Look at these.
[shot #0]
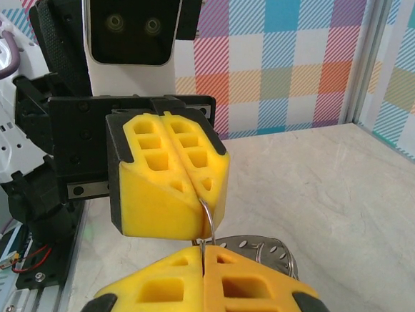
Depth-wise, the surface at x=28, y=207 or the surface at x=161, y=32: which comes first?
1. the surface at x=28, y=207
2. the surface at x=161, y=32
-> 2. the surface at x=161, y=32
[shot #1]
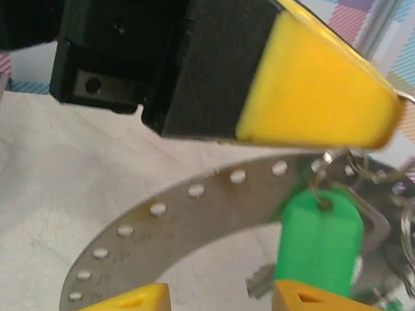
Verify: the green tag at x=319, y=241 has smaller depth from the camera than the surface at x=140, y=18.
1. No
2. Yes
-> 2. Yes
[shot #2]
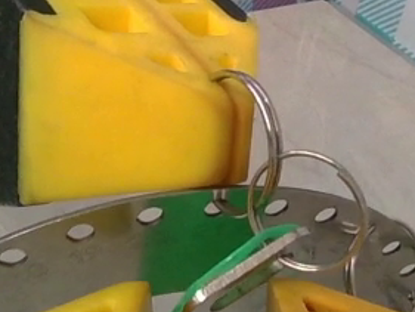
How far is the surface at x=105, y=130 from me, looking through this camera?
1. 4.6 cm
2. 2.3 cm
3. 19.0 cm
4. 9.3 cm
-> 4. 9.3 cm
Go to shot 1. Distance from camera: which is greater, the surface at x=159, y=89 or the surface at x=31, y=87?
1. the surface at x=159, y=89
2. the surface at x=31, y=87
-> 2. the surface at x=31, y=87
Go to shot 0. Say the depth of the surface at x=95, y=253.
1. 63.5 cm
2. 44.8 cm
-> 2. 44.8 cm
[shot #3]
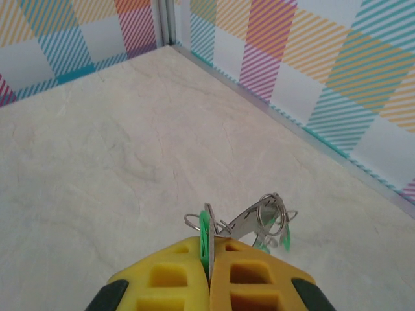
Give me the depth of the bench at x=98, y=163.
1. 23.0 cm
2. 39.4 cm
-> 2. 39.4 cm
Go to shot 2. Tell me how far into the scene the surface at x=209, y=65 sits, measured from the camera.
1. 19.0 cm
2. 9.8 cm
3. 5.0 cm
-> 2. 9.8 cm
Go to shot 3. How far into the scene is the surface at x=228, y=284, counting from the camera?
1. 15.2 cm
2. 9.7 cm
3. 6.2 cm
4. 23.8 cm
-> 3. 6.2 cm
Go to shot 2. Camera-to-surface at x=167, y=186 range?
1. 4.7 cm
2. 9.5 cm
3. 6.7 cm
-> 2. 9.5 cm
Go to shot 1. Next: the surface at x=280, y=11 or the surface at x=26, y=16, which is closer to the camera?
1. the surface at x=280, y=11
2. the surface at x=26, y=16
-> 1. the surface at x=280, y=11
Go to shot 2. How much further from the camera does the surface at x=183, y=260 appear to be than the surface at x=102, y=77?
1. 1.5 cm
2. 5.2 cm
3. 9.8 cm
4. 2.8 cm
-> 4. 2.8 cm
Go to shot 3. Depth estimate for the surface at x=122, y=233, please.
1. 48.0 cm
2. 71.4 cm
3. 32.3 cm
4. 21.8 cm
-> 3. 32.3 cm
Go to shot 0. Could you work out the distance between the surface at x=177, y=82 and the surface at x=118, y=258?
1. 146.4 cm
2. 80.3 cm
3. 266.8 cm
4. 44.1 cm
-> 4. 44.1 cm
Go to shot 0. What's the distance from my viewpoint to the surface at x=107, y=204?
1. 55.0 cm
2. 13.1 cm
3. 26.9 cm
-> 1. 55.0 cm
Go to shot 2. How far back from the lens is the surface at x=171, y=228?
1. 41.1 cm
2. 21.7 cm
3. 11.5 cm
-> 3. 11.5 cm
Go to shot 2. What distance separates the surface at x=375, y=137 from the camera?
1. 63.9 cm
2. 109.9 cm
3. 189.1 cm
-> 1. 63.9 cm
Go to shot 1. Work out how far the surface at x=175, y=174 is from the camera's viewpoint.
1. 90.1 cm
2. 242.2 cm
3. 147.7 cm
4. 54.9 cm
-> 4. 54.9 cm
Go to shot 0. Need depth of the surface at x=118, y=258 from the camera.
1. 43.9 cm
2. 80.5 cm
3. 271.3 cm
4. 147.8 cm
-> 1. 43.9 cm
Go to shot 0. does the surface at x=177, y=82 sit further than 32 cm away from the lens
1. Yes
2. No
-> 1. Yes
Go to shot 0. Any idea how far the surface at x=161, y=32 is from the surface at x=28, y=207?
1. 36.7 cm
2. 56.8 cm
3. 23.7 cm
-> 1. 36.7 cm
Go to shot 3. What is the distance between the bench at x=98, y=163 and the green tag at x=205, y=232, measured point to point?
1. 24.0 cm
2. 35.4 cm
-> 2. 35.4 cm
